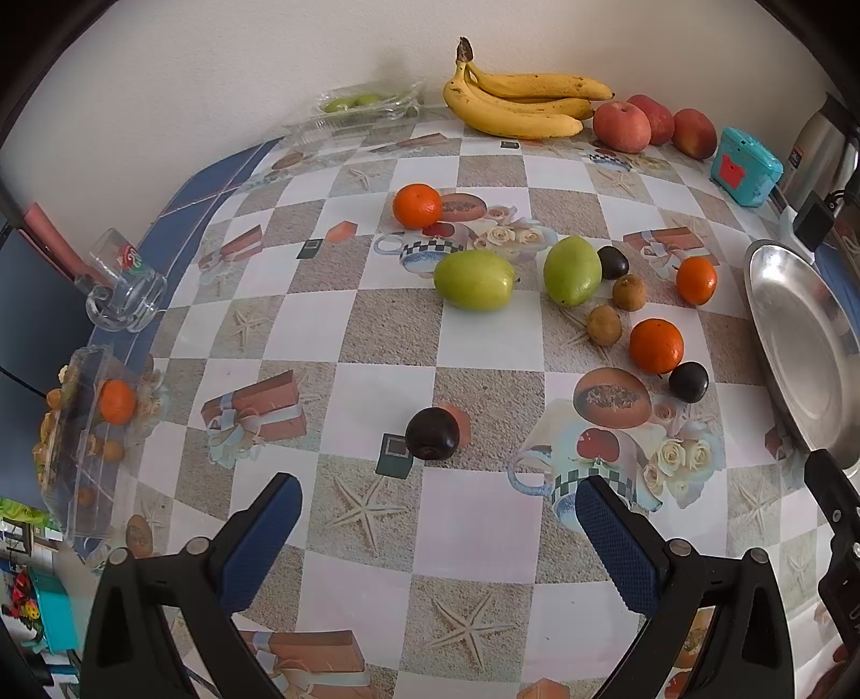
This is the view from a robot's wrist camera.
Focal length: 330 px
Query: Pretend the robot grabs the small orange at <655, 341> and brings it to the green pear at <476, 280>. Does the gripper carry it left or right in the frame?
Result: Left.
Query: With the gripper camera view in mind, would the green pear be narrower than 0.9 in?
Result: No.
